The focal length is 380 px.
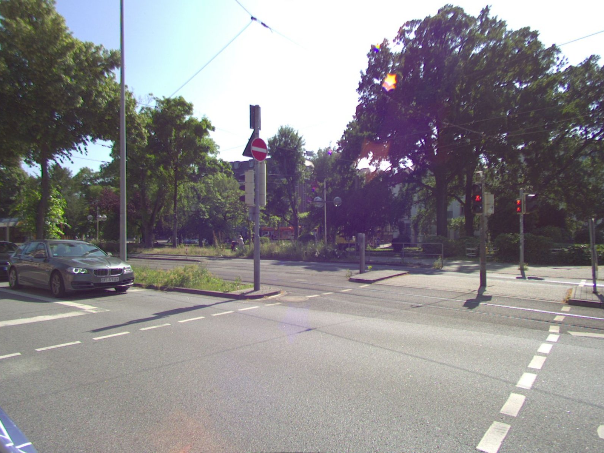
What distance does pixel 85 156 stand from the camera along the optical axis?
20072 millimetres

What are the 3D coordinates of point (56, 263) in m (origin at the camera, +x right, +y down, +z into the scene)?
(-6.22, 0.92, 9.35)

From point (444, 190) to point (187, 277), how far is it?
96.2 ft

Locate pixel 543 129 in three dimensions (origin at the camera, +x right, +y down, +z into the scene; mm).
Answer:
(15314, -5991, 24341)

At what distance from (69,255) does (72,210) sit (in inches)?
1882

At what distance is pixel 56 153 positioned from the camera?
19.0 meters

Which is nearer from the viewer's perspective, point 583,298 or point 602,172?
point 583,298

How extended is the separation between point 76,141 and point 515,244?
903 inches

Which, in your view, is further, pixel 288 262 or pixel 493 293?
pixel 288 262

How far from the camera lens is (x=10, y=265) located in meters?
11.2

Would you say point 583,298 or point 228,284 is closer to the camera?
point 583,298

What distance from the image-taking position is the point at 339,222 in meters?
29.2

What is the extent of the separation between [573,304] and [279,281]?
790 centimetres

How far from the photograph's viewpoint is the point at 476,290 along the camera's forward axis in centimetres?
973

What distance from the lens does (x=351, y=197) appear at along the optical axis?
29432mm

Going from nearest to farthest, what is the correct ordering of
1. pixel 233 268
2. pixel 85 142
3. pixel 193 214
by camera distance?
1. pixel 233 268
2. pixel 85 142
3. pixel 193 214

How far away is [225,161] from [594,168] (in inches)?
1393

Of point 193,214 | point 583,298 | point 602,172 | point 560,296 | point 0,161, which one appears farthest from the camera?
point 193,214

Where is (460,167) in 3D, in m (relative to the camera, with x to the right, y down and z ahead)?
(13.68, -4.93, 32.95)

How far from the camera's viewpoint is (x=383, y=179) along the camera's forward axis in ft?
125

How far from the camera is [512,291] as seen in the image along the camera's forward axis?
30.7 ft

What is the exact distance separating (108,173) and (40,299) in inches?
2707

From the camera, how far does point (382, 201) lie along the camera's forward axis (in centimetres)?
2892
